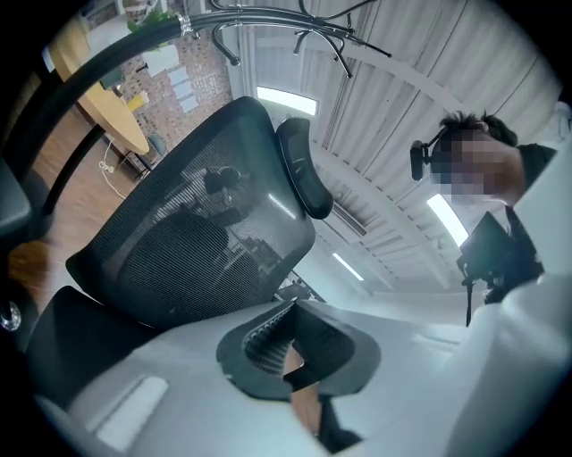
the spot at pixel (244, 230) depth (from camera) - 27.7 cm
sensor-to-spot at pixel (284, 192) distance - 35.8 cm
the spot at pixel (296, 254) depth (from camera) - 44.4 cm
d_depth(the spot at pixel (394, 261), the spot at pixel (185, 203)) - 252.4 cm
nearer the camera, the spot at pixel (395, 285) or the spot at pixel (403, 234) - The spot at pixel (403, 234)
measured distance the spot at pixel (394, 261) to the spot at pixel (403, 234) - 120.3 cm
